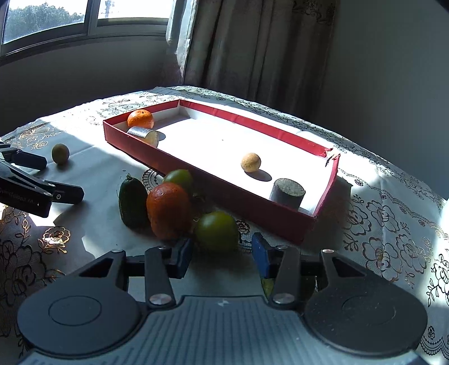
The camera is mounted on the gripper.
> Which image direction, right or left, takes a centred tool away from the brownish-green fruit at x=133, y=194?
right
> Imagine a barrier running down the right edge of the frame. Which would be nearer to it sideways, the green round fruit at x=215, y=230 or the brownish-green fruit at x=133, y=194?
the green round fruit
